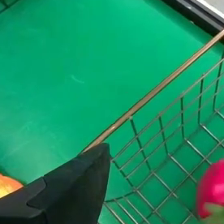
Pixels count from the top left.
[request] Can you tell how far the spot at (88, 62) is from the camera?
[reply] 13.4 inches.
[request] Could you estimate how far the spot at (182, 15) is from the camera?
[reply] 13.7 inches.
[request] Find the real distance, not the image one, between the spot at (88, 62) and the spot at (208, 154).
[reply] 7.2 inches.
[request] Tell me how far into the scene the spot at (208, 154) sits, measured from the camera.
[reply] 10.7 inches.
